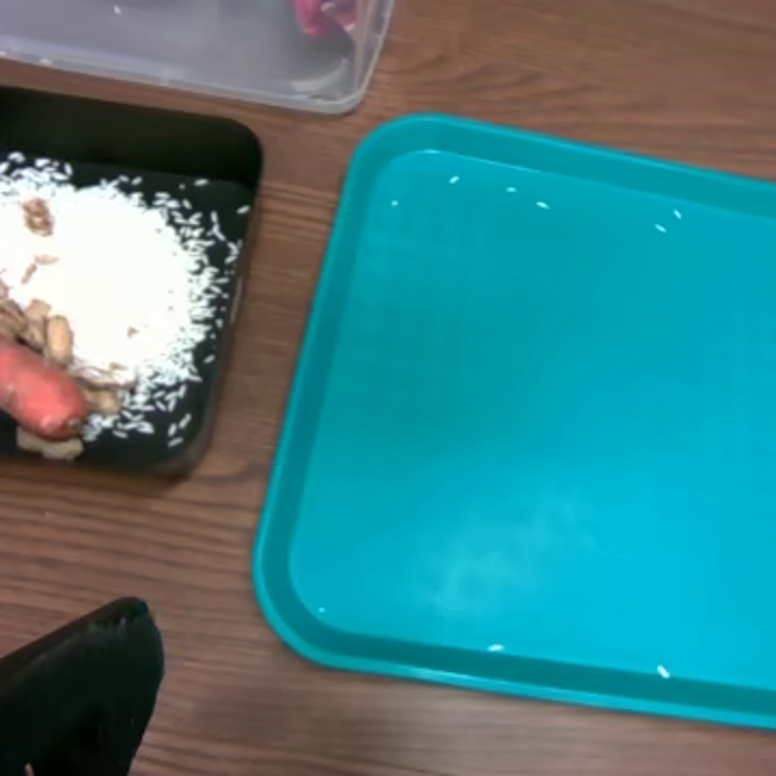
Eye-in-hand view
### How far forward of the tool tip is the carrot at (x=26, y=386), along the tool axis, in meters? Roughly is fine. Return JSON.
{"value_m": 0.19}

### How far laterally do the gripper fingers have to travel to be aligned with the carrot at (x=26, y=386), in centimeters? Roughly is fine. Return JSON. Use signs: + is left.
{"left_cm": 20}

